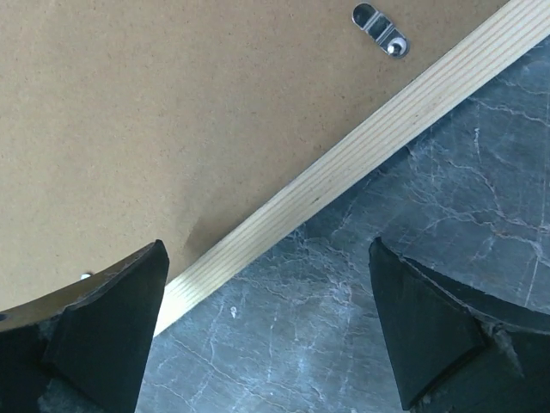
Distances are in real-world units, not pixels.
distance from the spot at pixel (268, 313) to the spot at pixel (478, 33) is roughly 13.7 centimetres
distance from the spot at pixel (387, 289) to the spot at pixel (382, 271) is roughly 0.8 centimetres
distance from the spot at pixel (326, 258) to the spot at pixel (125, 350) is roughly 8.7 centimetres
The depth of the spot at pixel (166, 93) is 15.5 centimetres.
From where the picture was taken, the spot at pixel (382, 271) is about 13.2 centimetres away.
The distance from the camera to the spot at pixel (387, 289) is 12.7 centimetres.
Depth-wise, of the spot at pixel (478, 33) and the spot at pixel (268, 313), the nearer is the spot at pixel (478, 33).
